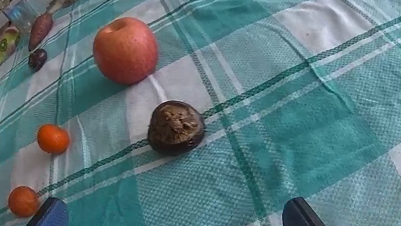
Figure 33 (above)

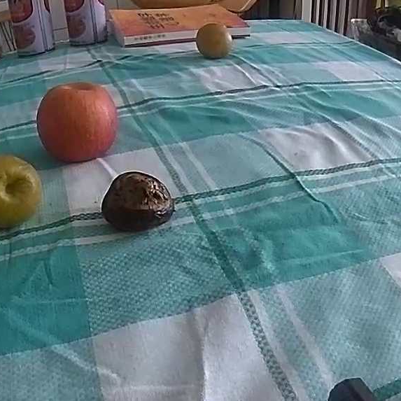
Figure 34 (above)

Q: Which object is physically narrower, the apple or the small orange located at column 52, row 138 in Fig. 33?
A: the small orange
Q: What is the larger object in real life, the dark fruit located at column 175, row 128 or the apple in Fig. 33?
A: the apple
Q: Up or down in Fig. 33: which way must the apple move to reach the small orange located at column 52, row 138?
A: down
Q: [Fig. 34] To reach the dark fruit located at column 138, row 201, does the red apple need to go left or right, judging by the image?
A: right
